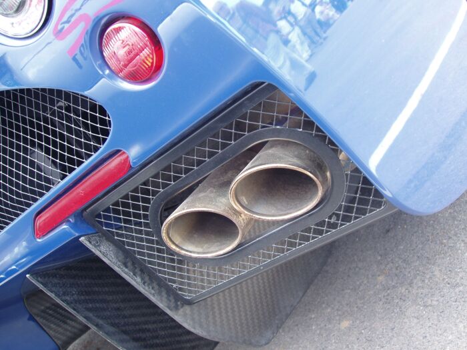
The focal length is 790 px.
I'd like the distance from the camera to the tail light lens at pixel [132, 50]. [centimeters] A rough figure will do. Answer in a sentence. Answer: Looking through the camera, the tail light lens at pixel [132, 50] is about 107 cm away.
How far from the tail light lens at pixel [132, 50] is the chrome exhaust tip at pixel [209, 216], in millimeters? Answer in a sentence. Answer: The actual distance between the chrome exhaust tip at pixel [209, 216] and the tail light lens at pixel [132, 50] is close to 376 mm.
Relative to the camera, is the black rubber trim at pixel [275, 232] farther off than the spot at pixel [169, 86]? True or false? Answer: True.
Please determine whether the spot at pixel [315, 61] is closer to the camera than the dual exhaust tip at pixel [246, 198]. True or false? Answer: True.
